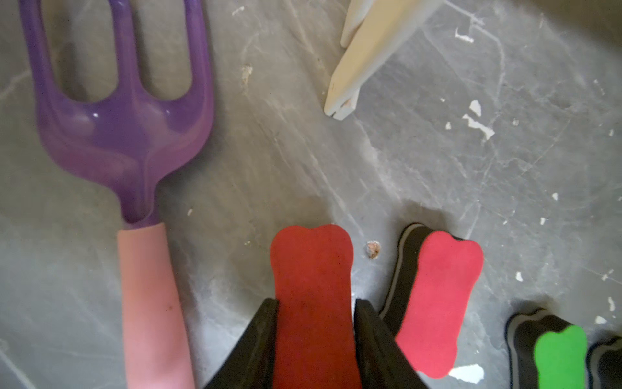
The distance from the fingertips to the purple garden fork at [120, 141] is 11.1 centimeters.
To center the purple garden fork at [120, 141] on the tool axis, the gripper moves 8.6 centimeters to the left and 6.2 centimeters up.
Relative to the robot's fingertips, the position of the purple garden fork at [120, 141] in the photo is higher.
